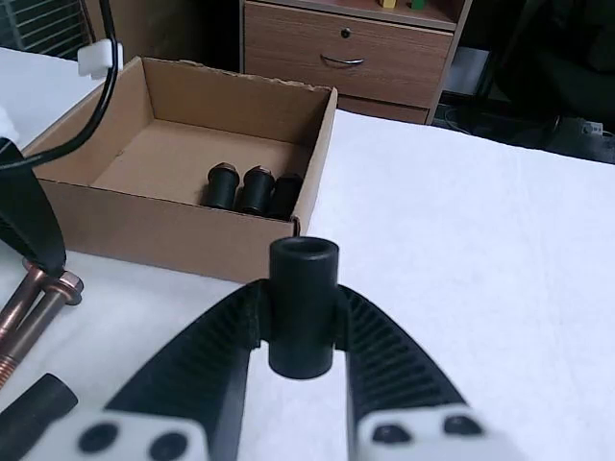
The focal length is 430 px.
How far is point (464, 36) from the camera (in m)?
1.696
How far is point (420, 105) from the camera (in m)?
1.137
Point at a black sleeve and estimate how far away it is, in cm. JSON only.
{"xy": [303, 279], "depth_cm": 12.3}
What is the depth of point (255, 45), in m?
1.123
